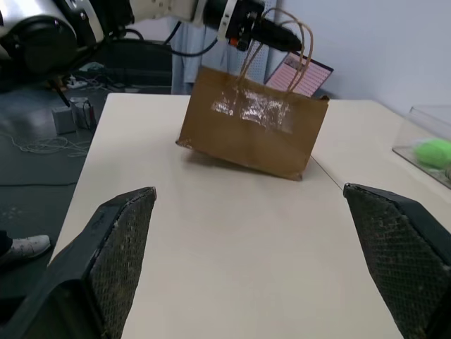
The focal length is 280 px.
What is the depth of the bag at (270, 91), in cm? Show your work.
Physical size ≈ 19.1 cm
Edge pixels: (202, 69), (326, 110)
Size in the image = √((326 − 202)² + (110 − 69)²) = 131 px
Distance = focal length × physical size ÷ size in the image = 280 × 19.1 ÷ 131 = 40.8 cm
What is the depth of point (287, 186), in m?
0.408
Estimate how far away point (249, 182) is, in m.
0.407
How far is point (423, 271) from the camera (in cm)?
6.3
